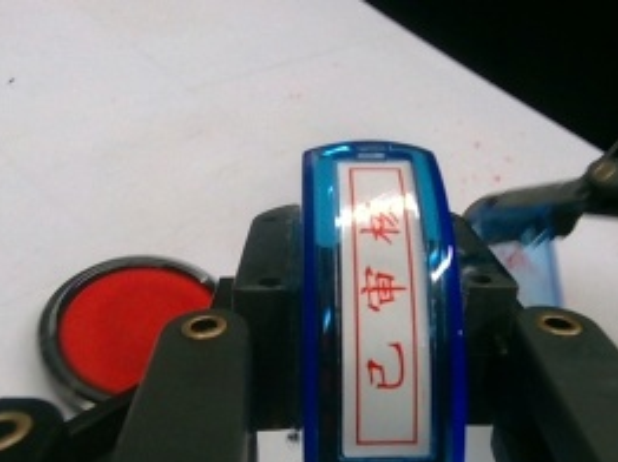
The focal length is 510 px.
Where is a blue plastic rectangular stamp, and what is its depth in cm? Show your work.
Location: (385, 404)
Endpoints: (303, 314), (461, 314)
Size in pixels = 461 - 303 = 158 px
Actual size ≈ 2.5 cm
Depth = focal length * actual size / size in pixels = 510 * 2.5 / 158 = 8.1 cm
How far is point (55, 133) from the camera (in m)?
0.247
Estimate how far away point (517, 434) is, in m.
0.079
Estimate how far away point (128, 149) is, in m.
0.256
